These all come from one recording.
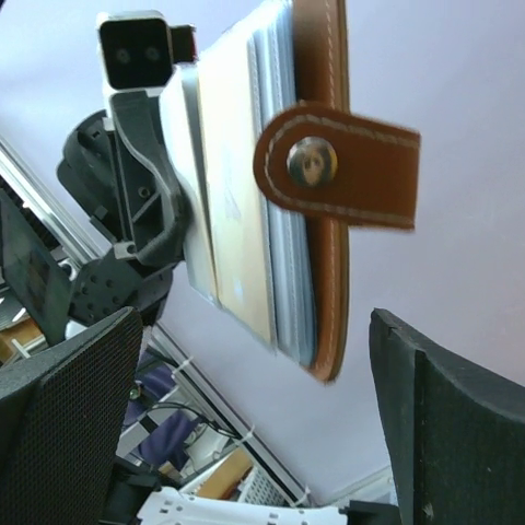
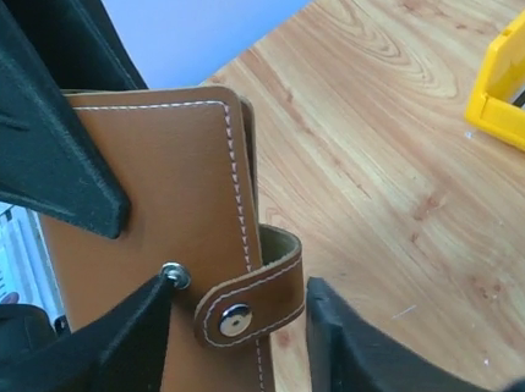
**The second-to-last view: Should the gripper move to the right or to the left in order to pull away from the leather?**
left

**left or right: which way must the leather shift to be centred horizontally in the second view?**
right

